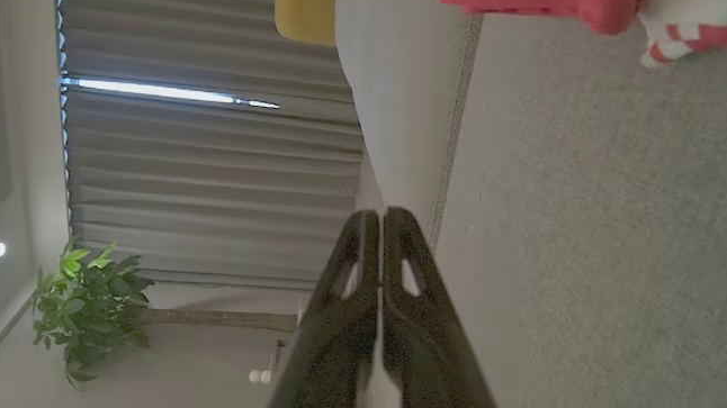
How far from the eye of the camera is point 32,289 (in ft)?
13.508

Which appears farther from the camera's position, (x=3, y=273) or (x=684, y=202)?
(x=3, y=273)

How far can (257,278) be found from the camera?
433.1cm

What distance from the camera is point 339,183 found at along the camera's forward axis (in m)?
4.068

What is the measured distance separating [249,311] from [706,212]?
12.896 ft

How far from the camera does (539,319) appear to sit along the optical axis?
242 mm

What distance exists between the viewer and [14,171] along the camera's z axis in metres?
3.785

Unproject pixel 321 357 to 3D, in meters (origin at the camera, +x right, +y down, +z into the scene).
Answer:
(-0.005, 0.020, 0.071)

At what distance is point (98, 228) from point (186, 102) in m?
1.189

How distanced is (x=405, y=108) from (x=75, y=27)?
3504 mm

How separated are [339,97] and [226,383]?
6.488ft

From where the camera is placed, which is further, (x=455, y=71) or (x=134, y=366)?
(x=134, y=366)

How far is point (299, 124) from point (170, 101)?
0.874 metres

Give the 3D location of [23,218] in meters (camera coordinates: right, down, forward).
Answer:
(-2.423, 0.102, 3.970)

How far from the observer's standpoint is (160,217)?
407.4 cm

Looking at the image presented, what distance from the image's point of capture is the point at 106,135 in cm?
379.2

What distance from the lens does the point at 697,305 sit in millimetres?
157

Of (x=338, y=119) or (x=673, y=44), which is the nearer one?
(x=673, y=44)

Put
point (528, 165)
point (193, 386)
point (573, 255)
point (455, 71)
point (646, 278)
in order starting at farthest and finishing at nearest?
point (193, 386) → point (455, 71) → point (528, 165) → point (573, 255) → point (646, 278)

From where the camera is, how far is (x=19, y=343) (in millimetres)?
3513

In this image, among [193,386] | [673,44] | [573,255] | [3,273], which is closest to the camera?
[673,44]

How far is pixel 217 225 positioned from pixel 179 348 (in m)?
0.928

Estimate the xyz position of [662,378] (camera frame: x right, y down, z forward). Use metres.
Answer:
(0.092, 0.054, 0.169)
